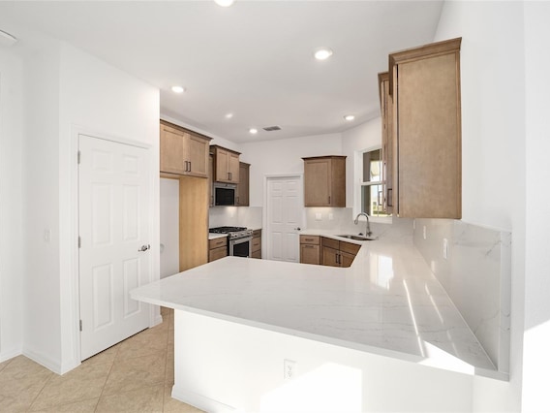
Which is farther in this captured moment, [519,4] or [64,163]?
[64,163]

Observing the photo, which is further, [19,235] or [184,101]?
[184,101]

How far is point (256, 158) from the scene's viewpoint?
18.9ft

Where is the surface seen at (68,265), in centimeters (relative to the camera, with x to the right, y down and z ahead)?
(-172, 49, 220)

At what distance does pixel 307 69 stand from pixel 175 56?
4.02 feet

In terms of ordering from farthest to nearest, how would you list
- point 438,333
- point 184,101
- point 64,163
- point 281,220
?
1. point 281,220
2. point 184,101
3. point 64,163
4. point 438,333

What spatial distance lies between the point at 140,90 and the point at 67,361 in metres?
2.59

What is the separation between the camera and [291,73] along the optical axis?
8.72ft

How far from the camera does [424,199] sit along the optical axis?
1358 mm

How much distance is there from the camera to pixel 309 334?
3.55 feet

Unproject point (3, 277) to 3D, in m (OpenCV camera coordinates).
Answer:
(-2.40, 0.63, 2.34)

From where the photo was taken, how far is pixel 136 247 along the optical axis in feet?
9.02

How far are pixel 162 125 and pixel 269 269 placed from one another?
2310 millimetres

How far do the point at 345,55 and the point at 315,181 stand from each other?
2734 mm

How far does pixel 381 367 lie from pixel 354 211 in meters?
3.59

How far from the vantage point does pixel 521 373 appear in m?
0.72

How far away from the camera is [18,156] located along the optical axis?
7.86 ft

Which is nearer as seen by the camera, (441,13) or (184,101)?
(441,13)

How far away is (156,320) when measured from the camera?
3.02m

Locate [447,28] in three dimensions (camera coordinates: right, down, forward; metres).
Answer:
(1.07, -1.10, 1.63)

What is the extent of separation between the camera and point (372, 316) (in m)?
1.23

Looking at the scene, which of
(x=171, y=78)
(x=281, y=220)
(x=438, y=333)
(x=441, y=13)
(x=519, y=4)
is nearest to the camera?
(x=519, y=4)

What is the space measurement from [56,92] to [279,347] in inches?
101
